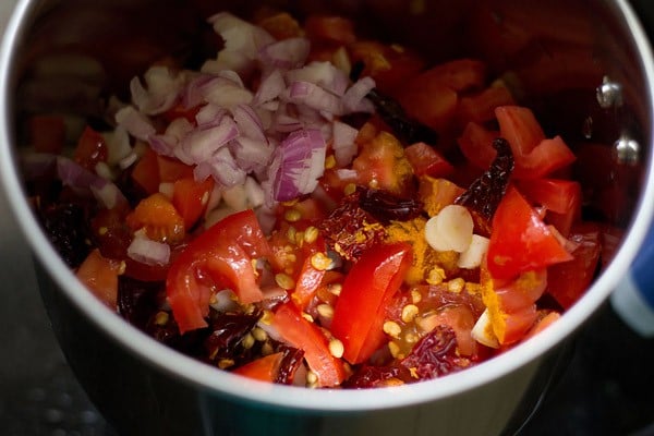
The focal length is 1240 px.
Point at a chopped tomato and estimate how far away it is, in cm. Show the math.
Location: (368, 299)
Endpoints: (344, 358), (391, 244)
Size in pixels = sqrt((391 - 344)^2 + (358 - 244)^2) = 123 px
Physical size ≈ 2.4 cm
Depth = focal length * physical size / size in pixels = 1240 * 2.4 / 123 = 24.2 cm
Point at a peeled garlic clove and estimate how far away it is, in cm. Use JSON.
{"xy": [450, 229], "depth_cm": 24.2}
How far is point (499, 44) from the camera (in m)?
0.273
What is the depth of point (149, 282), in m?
0.243
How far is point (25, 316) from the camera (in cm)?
27.8
